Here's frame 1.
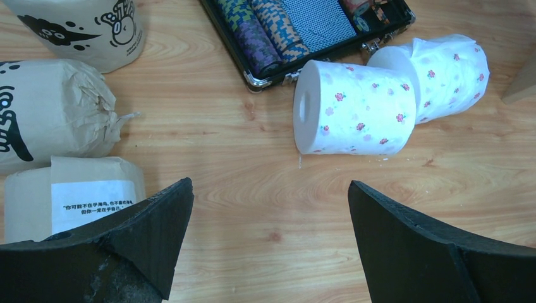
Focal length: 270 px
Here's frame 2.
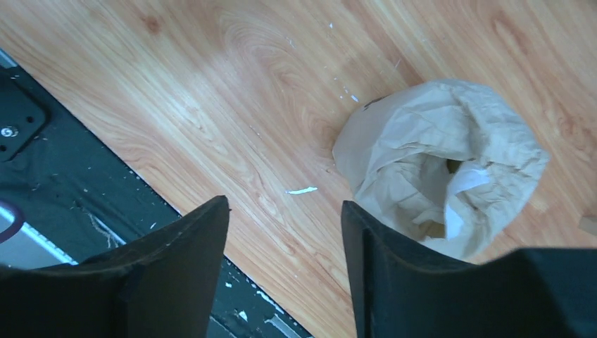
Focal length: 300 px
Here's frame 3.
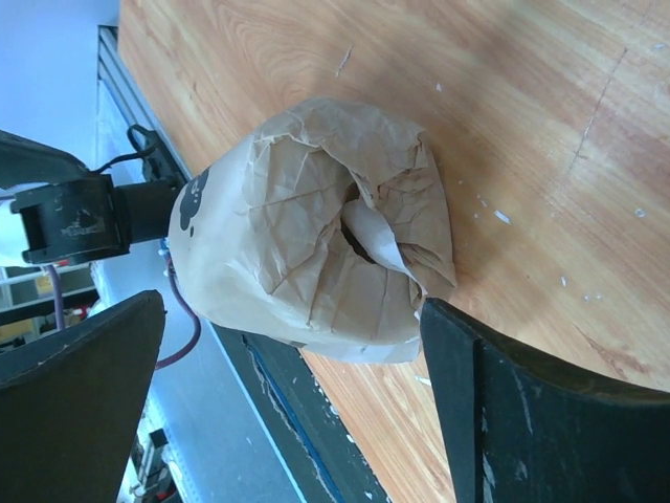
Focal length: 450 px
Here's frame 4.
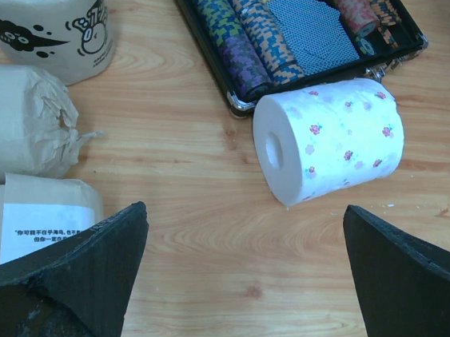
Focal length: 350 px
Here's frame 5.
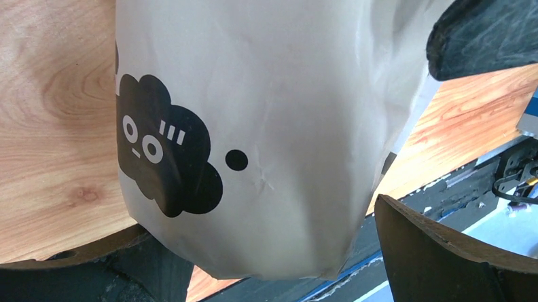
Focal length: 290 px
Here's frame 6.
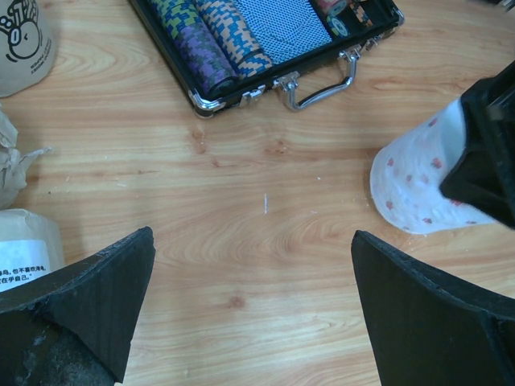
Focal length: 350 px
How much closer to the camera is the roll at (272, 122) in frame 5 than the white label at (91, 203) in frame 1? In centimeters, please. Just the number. 14.2
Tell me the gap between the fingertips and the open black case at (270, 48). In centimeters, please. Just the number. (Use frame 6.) 29.9
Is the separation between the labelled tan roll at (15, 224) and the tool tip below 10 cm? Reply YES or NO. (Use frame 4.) NO
